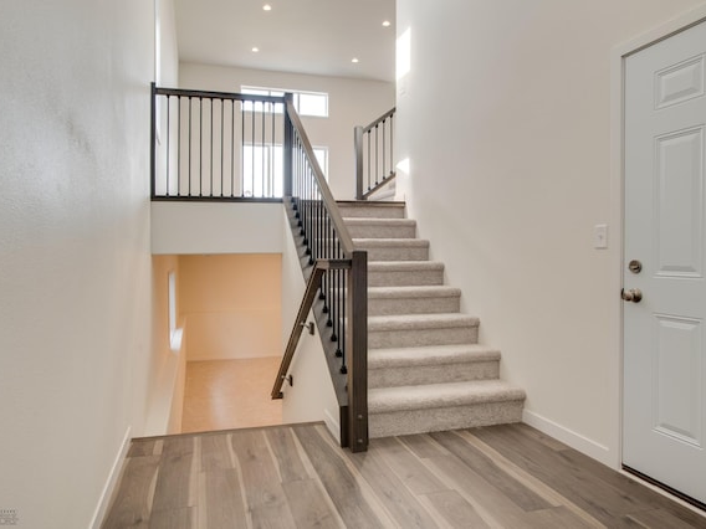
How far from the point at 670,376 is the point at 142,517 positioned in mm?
2316

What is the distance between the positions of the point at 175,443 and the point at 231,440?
1.02 feet

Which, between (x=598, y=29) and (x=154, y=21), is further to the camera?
(x=154, y=21)

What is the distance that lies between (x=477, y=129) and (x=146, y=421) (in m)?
3.40

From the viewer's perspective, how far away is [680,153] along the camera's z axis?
2030mm

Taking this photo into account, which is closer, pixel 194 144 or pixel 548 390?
pixel 548 390

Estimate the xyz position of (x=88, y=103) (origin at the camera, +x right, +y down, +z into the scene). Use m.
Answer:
(-1.06, -0.65, 1.86)

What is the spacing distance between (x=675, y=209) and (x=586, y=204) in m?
0.48

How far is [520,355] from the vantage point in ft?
9.95

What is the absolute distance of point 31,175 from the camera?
1.22 metres

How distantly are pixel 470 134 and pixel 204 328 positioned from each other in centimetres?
719

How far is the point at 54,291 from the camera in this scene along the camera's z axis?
1.37 metres

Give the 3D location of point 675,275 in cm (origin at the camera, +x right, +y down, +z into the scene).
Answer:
(140, 5, 207)

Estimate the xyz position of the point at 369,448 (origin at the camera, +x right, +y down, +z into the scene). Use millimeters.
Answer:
(90, 1000, 2536)

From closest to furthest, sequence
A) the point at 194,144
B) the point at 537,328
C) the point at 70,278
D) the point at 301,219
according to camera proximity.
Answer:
the point at 70,278
the point at 537,328
the point at 301,219
the point at 194,144

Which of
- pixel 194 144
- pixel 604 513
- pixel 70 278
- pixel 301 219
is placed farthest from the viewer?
pixel 194 144

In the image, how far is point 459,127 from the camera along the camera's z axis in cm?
377

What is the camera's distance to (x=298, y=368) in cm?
388

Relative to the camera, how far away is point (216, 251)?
4.52 m

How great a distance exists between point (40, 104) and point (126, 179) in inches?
62.6

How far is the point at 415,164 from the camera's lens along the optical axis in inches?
182

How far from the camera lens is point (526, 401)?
296 centimetres

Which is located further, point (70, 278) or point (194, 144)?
point (194, 144)
